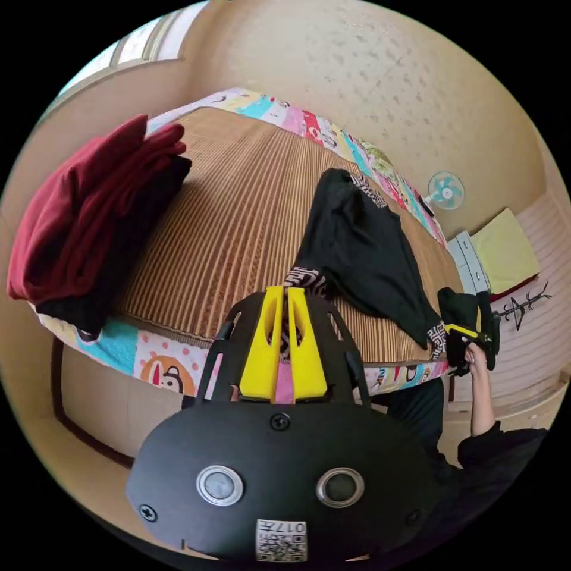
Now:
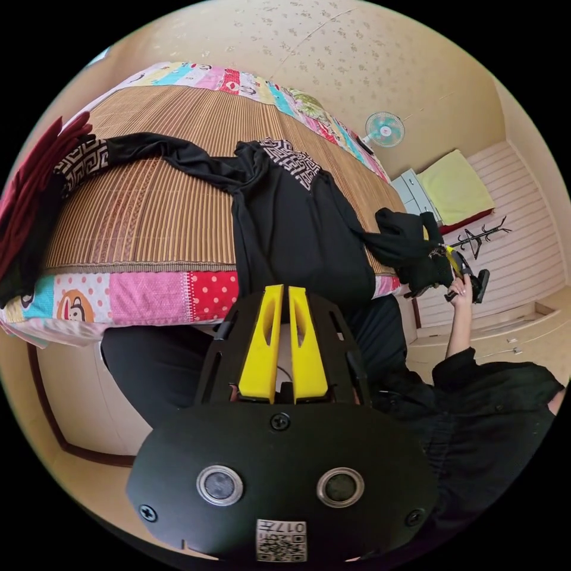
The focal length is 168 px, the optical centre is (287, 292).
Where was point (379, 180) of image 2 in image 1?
[440, 249]
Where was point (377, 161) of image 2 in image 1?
[437, 224]
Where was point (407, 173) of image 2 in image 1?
[461, 235]
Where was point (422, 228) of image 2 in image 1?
[477, 308]
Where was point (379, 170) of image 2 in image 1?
[439, 235]
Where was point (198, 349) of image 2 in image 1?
hidden
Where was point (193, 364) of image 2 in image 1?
hidden
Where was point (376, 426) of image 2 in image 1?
on the gripper
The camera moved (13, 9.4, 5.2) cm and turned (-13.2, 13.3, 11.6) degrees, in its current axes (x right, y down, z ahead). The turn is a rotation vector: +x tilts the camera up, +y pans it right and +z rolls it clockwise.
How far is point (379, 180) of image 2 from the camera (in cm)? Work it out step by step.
Same point in image 1: (440, 249)
Lens distortion: too large to triangulate
Depth ≈ 102.9 cm
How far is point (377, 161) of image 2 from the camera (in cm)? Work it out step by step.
Same point in image 1: (437, 224)
Lens distortion: too large to triangulate
Depth ≈ 127.0 cm
